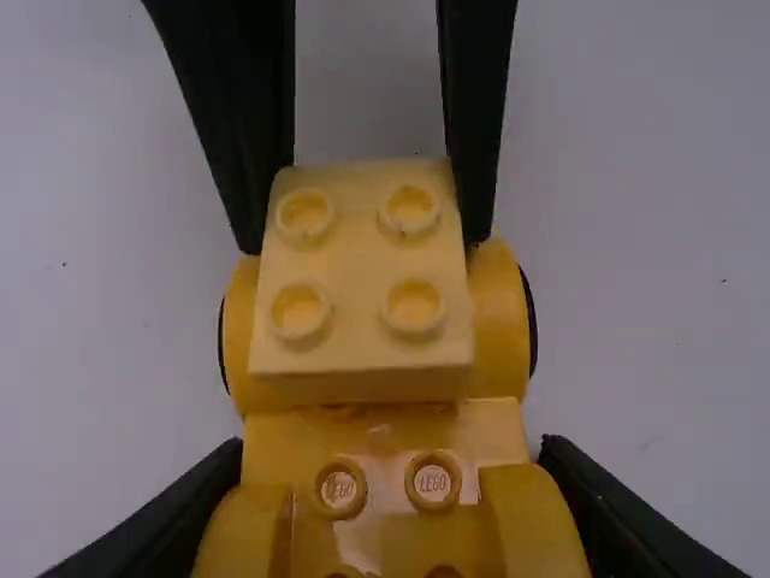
how far should the hand go to the side and up or down to be in front of the yellow lego block located at x=362, y=285 left 5 mm; up 42 mm
